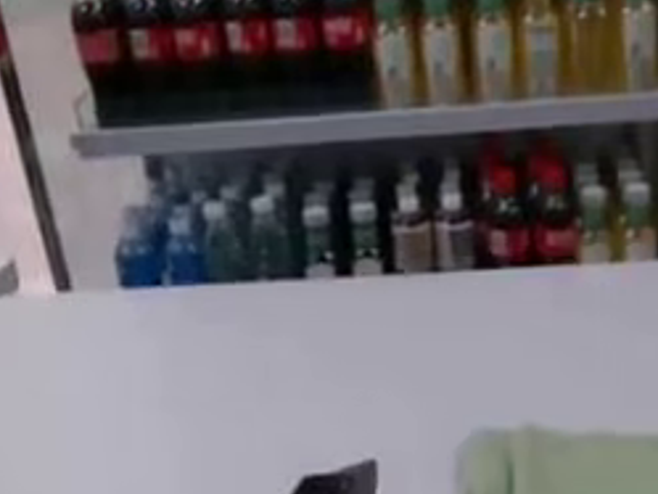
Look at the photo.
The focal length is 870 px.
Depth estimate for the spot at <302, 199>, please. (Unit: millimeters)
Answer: 1487
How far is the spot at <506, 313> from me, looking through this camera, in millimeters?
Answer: 465
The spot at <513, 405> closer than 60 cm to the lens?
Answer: yes
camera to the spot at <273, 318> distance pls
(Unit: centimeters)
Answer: 49.6
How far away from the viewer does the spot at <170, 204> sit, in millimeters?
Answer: 1544
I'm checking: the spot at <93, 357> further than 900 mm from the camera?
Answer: no
